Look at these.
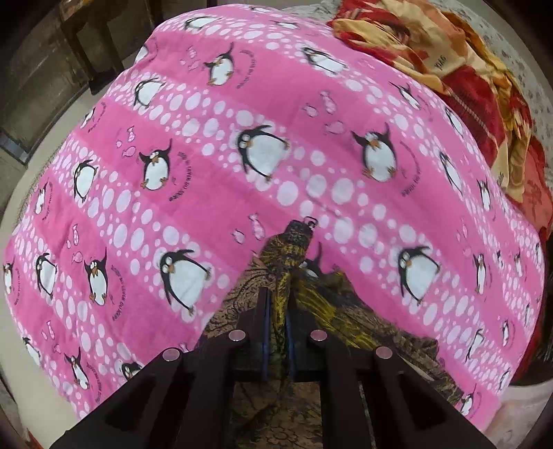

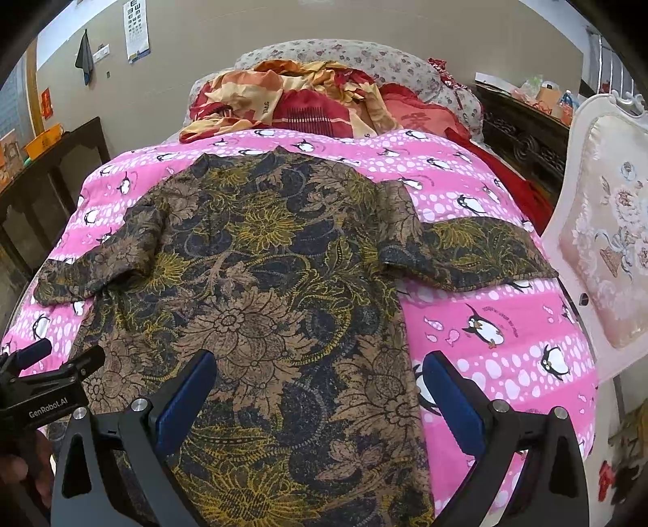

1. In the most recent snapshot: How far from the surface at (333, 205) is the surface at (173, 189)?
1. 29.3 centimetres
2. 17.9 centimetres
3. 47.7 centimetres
1. 29.3 centimetres
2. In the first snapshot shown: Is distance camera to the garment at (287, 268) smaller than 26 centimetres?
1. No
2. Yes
2. Yes
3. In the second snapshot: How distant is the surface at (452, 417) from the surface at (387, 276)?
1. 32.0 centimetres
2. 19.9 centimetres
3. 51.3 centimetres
2. 19.9 centimetres
